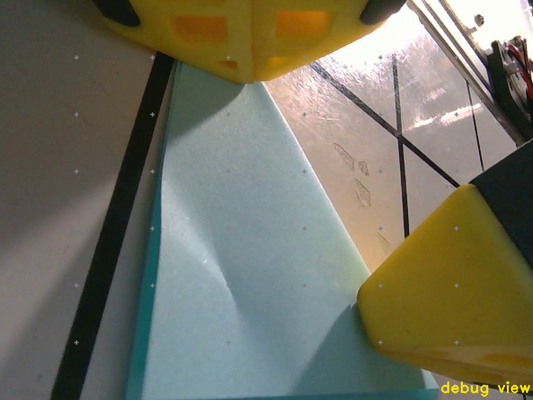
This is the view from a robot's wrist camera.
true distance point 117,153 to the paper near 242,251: 3.2 cm
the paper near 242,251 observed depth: 7.6 cm
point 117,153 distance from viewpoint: 6.4 cm
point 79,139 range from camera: 6.0 cm
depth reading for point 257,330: 7.2 cm
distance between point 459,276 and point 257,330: 4.2 cm
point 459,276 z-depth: 7.3 cm
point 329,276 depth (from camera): 9.2 cm
